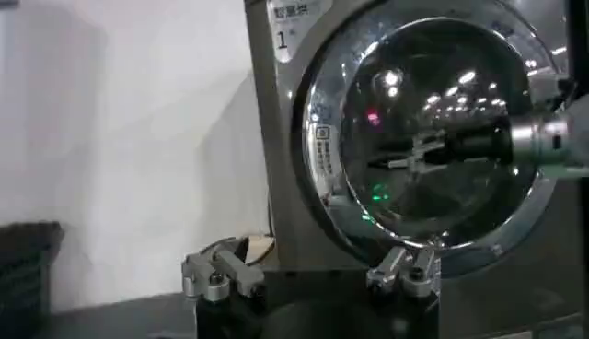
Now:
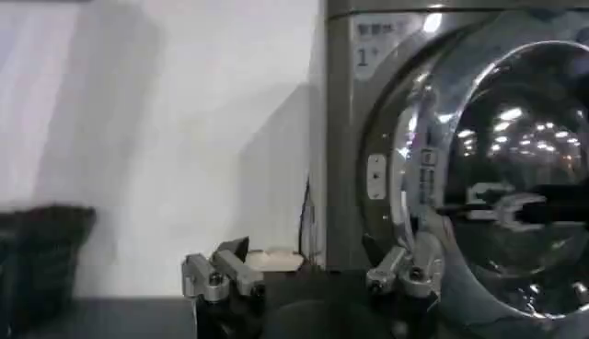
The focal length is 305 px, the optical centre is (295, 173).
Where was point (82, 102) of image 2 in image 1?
[27, 115]
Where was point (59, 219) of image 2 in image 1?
[22, 237]
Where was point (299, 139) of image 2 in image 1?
[256, 125]
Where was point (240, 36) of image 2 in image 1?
[183, 28]
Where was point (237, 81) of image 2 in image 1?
[187, 75]
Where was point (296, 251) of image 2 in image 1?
[268, 234]
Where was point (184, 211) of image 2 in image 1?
[152, 211]
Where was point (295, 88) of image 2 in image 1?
[246, 75]
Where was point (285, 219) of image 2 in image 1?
[253, 205]
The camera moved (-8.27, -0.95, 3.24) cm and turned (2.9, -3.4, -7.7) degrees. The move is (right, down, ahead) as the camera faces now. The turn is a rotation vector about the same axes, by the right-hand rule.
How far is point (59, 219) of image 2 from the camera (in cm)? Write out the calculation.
Match in image 1: (22, 237)
Lens distortion: small
Corrected for the turn = (22, 237) rotated by (-2.9, 3.4, 7.7) degrees = (44, 215)
Shift in x = 44 - 59 = -15 px
Pixels from centre = 44 - 295 = -251 px
Depth = (focal length · move right - pixels from centre · move ahead) / shift = (305 · (-8.27) - (-251) · 3.24) / (-15) = (-2522.35 - (-813.24)) / (-15) = -1709.11 / (-15) = 113.9 cm
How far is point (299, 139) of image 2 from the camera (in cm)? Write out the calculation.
Match in image 1: (256, 125)
Lens distortion: small
Corrected for the turn = (256, 125) rotated by (-2.9, 3.4, 7.7) degrees = (280, 137)
Shift in x = 280 - 299 = -19 px
Pixels from centre = 280 - 295 = -15 px
Depth = (focal length · move right - pixels from centre · move ahead) / shift = (305 · (-8.27) - (-15) · 3.24) / (-19) = (-2522.35 - (-48.6)) / (-19) = -2473.75 / (-19) = 130.2 cm
